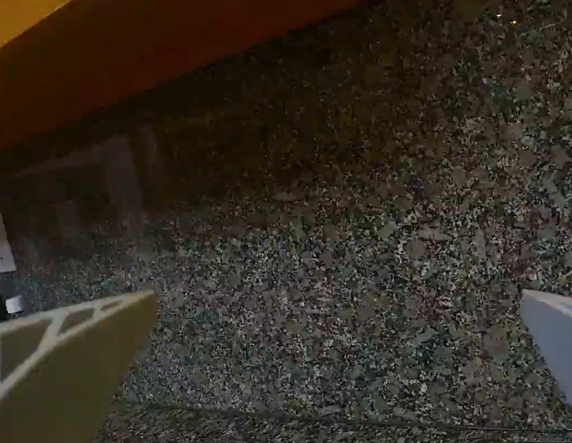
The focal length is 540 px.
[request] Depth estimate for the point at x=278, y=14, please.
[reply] About 19.2in.
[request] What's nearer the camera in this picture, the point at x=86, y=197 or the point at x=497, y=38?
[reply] The point at x=497, y=38.
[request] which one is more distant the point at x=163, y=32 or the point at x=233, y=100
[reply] The point at x=233, y=100.
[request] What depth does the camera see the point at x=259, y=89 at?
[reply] About 24.0in.
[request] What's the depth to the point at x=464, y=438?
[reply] About 21.5in.
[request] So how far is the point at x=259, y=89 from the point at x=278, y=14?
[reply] About 5.1in.
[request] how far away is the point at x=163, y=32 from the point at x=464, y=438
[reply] About 19.4in.
